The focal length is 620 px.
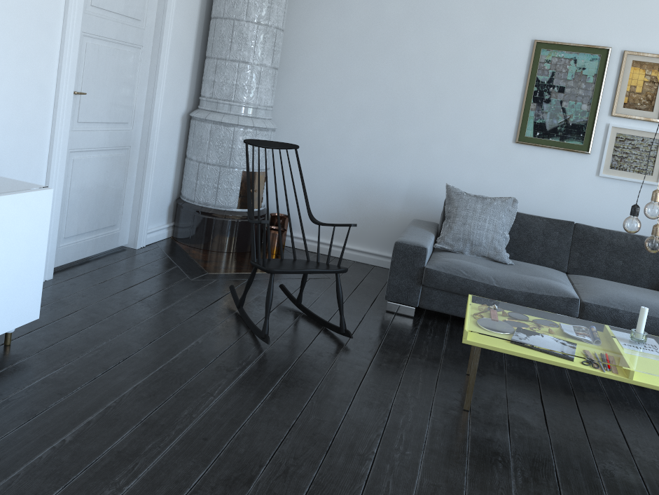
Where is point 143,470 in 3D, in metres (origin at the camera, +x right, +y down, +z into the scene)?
(-0.62, 0.74, 2.17)

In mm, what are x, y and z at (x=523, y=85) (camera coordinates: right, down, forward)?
(1529, -1265, 4747)

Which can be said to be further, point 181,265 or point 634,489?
point 181,265

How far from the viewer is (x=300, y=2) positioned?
505cm

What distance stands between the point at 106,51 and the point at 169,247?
1.62m

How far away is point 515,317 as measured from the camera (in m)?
11.7

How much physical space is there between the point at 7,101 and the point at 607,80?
410 cm

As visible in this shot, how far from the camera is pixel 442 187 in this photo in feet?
16.6

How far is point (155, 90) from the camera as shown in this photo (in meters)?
4.38

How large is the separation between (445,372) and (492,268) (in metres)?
1.07

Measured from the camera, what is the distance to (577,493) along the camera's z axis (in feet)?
8.14

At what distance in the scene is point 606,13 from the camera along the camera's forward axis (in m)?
4.50

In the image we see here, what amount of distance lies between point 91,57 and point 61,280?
1.37m

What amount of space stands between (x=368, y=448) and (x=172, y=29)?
129 inches

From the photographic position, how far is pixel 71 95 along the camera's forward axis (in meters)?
3.50

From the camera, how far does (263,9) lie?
4.60 metres

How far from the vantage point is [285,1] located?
4.74 m

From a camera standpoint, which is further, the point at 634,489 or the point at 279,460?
the point at 634,489

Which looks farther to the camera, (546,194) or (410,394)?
(546,194)

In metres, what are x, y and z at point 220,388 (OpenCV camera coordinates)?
(-0.48, 0.61, 2.81)

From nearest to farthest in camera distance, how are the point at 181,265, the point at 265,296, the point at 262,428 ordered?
1. the point at 262,428
2. the point at 265,296
3. the point at 181,265

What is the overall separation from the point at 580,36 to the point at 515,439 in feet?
10.5

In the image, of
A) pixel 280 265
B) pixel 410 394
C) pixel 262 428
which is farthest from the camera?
pixel 280 265
